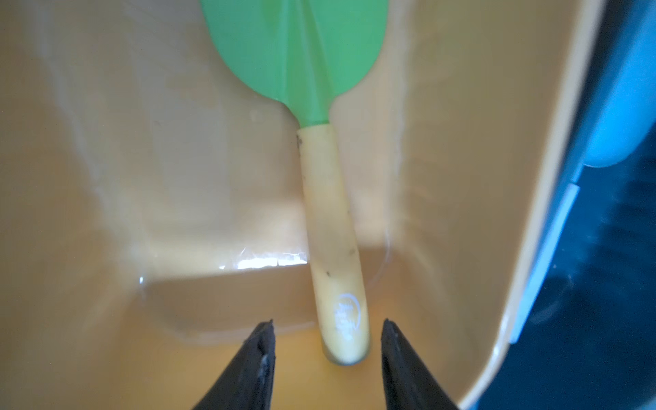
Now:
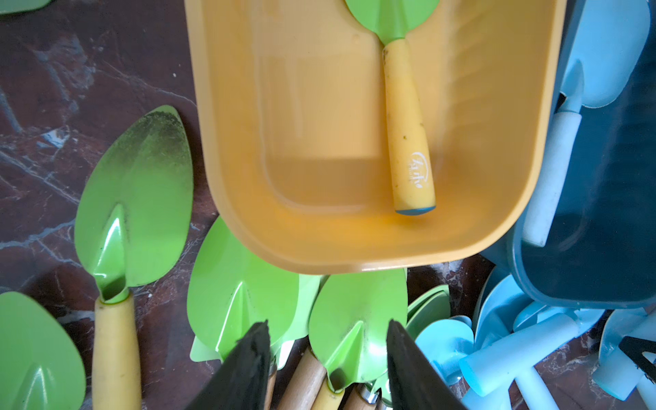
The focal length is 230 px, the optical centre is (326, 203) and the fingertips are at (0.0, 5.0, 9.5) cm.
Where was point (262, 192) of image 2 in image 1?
[143, 334]
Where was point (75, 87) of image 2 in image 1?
out of view
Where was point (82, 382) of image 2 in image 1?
out of view
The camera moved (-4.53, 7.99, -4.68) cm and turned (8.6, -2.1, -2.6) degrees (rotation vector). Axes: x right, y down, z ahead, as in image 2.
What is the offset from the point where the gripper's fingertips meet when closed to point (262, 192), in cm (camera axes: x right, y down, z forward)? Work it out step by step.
In image 1: (143, 334)
Lens distortion: small
With the camera's turn undone = (143, 334) rotated by (-8.6, 2.1, 2.6) degrees = (132, 370)
Parallax in y = 370 - 192 = 178 px
Pixels from centre = 370 - 203 = 167 px
Depth = (focal length × move down - pixels from centre × move ahead) / parallax = (230 × 7.99 - 167 × (-4.68)) / 178 = (1837.7 - (-781.56)) / 178 = 2619.26 / 178 = 14.7 cm
Right of the camera = (x - centre x) × depth / focal length = (262 - 326) × 14.7 / 230 = -4.1 cm
Down from the camera = (y - centre y) × depth / focal length = (192 - 203) × 14.7 / 230 = -0.7 cm
From the fingertips = (right, down, depth) - fingertips = (-4.1, -0.7, 14.7) - (0.0, 5.0, 9.5) = (-4.1, -5.7, 5.2) cm
Would closing now pinch that exact spot? no
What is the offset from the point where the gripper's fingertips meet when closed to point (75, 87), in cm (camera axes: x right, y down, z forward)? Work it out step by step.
In image 1: out of view, so can't triangulate
Estimated depth ≈ 13.6 cm
Right of the camera ≈ -14.9 cm
Down from the camera ≈ -6.4 cm
From the fingertips = (right, down, depth) - fingertips = (-14.9, -6.4, 13.6) - (0.0, 5.0, 9.5) = (-14.9, -11.4, 4.1) cm
Would closing now pinch that exact spot? no
